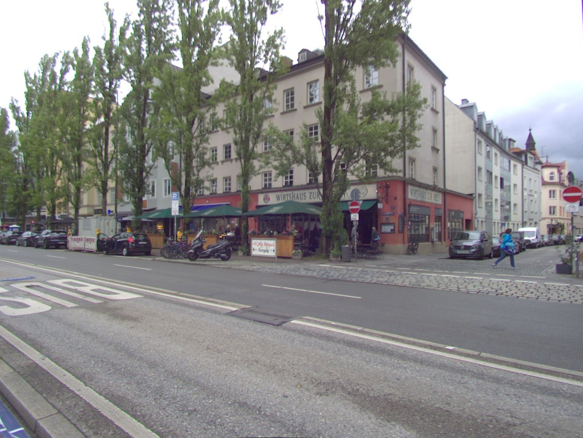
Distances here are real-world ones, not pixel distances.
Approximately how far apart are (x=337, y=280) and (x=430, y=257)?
13.4 m

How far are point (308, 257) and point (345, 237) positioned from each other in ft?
8.19

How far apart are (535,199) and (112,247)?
213ft

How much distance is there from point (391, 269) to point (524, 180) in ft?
179

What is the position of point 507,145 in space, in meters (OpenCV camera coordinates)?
(30.86, -10.25, 53.48)

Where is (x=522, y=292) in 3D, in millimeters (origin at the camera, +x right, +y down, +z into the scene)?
(5572, 1734, 9040)

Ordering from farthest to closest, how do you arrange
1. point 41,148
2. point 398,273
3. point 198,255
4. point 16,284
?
1. point 41,148
2. point 198,255
3. point 398,273
4. point 16,284

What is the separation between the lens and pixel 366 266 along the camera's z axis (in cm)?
1539

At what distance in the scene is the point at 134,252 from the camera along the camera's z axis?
21.6 metres

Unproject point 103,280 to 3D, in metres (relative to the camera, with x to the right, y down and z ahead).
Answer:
(-5.15, 1.63, 9.73)

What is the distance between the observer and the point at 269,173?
2980 cm

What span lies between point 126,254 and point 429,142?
22.5m

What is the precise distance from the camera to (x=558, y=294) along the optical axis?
8838 millimetres

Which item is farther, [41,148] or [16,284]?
[41,148]

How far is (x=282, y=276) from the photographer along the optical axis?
12588mm

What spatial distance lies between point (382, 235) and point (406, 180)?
12.4ft

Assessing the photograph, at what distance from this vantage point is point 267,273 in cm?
1374

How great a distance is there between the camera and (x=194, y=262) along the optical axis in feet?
57.4

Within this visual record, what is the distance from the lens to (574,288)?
9475mm

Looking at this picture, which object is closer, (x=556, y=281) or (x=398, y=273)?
(x=556, y=281)

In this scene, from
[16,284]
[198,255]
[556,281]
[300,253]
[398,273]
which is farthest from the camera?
[300,253]

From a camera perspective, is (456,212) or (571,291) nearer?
(571,291)

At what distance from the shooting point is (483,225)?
40237 millimetres
